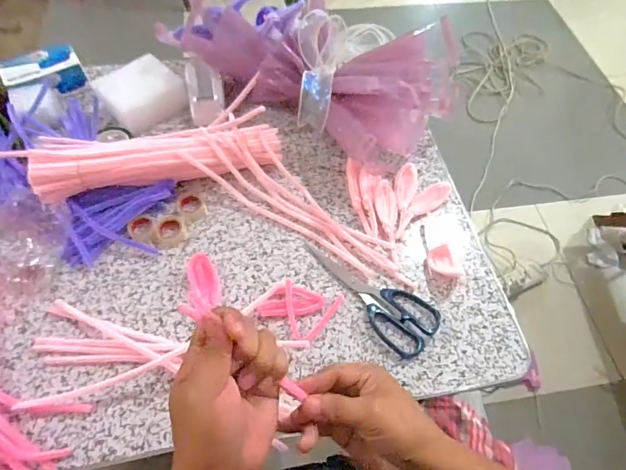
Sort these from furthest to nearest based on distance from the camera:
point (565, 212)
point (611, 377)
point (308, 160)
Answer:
point (565, 212) → point (611, 377) → point (308, 160)

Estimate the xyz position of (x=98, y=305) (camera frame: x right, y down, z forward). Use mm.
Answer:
(-242, 80, 466)

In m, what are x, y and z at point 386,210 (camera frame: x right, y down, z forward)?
(0.098, -0.032, 0.542)

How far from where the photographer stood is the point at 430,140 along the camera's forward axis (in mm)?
616

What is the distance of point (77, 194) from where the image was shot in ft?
1.613

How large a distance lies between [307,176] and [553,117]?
58.51 inches

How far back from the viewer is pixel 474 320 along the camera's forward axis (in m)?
0.475

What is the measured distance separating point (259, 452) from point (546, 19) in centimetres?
237.2

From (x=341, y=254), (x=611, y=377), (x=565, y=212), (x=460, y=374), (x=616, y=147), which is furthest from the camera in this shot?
(x=616, y=147)

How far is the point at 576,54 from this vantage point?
1.921 m

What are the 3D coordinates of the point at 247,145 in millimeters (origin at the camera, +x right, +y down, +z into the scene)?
(-87, -120, 552)

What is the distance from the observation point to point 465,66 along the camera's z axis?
1.715m

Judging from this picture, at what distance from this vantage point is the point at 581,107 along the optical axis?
1.633 meters

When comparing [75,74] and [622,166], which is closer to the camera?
[75,74]

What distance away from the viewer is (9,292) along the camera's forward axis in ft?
1.534

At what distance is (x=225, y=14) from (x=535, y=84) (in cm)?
157.9

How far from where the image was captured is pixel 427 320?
18.55 inches

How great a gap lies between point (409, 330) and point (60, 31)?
2.242 meters

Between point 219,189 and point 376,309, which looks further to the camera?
point 219,189

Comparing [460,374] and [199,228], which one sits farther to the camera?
[199,228]

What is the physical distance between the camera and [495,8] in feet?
6.719

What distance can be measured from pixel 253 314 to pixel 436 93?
152.5 cm

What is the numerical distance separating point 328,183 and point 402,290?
182mm
